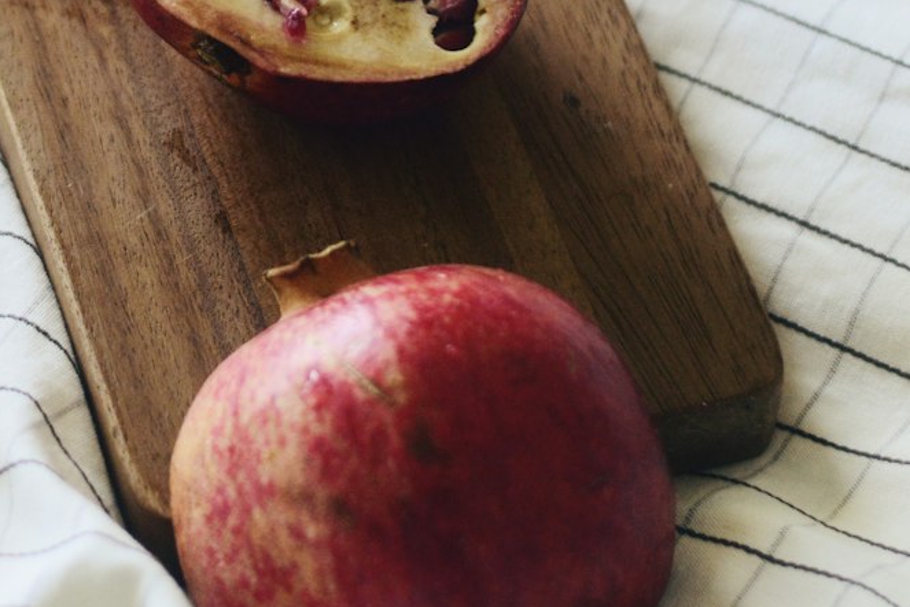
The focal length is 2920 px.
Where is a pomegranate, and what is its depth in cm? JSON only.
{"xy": [419, 496], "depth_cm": 50.2}
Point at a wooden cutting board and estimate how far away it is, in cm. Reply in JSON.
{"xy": [273, 181], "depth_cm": 60.0}
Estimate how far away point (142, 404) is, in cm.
56.9
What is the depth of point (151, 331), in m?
0.58
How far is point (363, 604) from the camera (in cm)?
50.5
